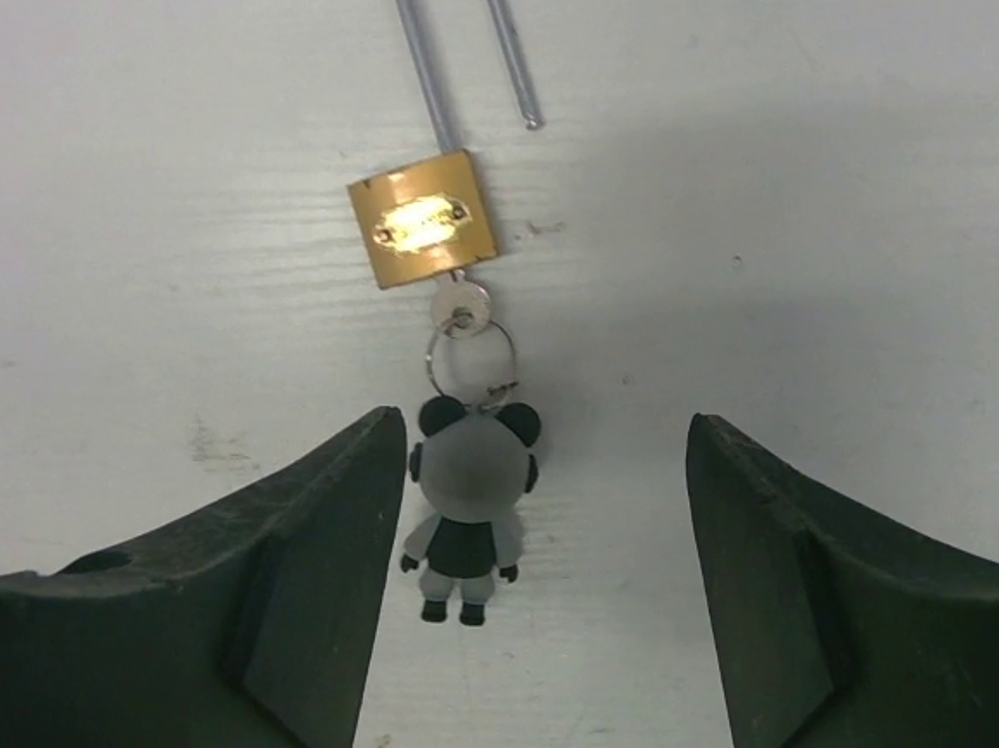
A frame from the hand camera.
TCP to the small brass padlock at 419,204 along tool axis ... 50 mm
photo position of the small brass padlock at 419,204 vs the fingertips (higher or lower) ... higher
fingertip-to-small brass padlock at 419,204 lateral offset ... 29 mm to the left
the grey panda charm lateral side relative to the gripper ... left
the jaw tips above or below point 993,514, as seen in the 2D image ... above
